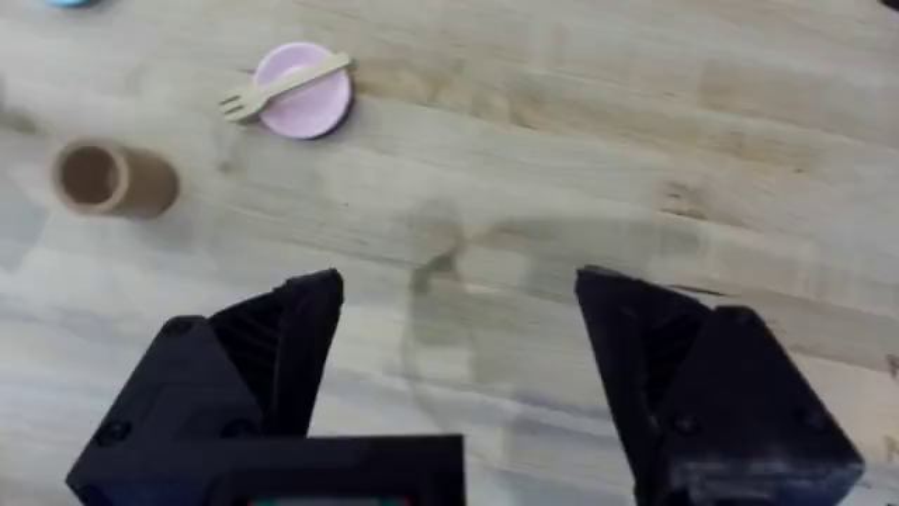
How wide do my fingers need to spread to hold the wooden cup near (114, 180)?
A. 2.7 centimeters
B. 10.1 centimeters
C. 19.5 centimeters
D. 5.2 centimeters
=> D. 5.2 centimeters
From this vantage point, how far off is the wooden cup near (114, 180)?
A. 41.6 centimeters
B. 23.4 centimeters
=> A. 41.6 centimeters
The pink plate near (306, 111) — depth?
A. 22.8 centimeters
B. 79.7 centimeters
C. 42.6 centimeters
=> C. 42.6 centimeters
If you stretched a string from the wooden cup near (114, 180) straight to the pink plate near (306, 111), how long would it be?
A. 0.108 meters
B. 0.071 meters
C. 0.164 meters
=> C. 0.164 meters
